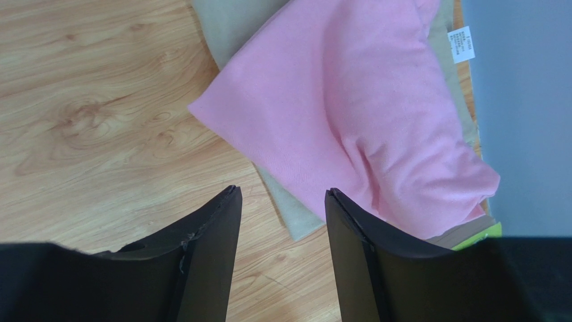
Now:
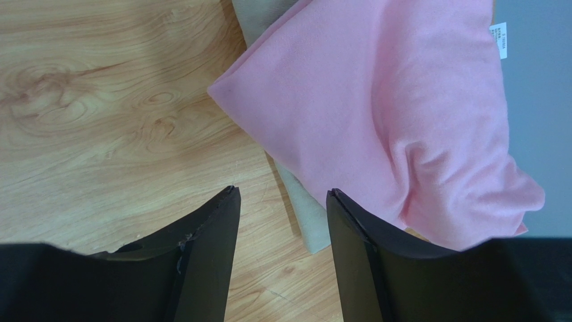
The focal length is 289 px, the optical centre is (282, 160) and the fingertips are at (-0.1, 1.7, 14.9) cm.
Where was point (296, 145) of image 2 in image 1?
[258, 146]
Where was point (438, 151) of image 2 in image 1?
[377, 144]
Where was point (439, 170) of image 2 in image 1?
[381, 160]
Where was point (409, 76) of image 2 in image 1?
[346, 84]
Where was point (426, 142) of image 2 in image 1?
[365, 137]
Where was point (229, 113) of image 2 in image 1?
[207, 125]
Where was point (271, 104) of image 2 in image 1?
[235, 114]
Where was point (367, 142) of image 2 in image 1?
[320, 140]
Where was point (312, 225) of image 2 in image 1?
[291, 215]
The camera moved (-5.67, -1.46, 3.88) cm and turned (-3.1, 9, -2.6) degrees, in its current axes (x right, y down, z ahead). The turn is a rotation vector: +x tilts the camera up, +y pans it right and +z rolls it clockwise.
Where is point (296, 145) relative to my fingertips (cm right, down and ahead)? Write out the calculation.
Match in image 1: (258, 146)
Lens distortion: small
Corrected for the turn = (258, 146) rotated by (3.1, -9, 2.6) degrees = (212, 128)
Disparity in x = 212 - 296 = -84 px
Pixels from centre = 212 - 282 = -70 px
Depth = (focal length * move right - pixels from centre * move ahead) / disparity = (289 * (-5.67) - (-70) * 3.88) / (-84) = (-1638.63 - (-271.6)) / (-84) = -1367.03 / (-84) = 16.3 cm
Right of the camera = (x - centre x) * depth / focal length = (296 - 282) * 16.3 / 289 = 0.8 cm
Down from the camera = (y - centre y) * depth / focal length = (145 - 160) * 16.3 / 289 = -0.8 cm
From the fingertips = (right, down, depth) - fingertips = (0.8, -0.8, 16.3) - (-0.1, 1.7, 14.9) = (0.9, -2.5, 1.4) cm
Is that point where the fingertips would close? no
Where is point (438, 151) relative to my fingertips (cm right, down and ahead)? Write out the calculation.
Match in image 1: (377, 144)
Lens distortion: small
Corrected for the turn = (377, 144) rotated by (3.1, -9, 2.6) degrees = (330, 132)
Disparity in x = 330 - 438 = -108 px
Pixels from centre = 330 - 282 = 48 px
Depth = (focal length * move right - pixels from centre * move ahead) / disparity = (289 * (-5.67) - 48 * 3.88) / (-108) = (-1638.63 - 186.24) / (-108) = -1824.87 / (-108) = 16.9 cm
Right of the camera = (x - centre x) * depth / focal length = (438 - 282) * 16.9 / 289 = 9.1 cm
Down from the camera = (y - centre y) * depth / focal length = (151 - 160) * 16.9 / 289 = -0.5 cm
From the fingertips = (right, down, depth) - fingertips = (9.1, -0.5, 16.9) - (-0.1, 1.7, 14.9) = (9.2, -2.2, 2.0) cm
Is that point where the fingertips would close? no
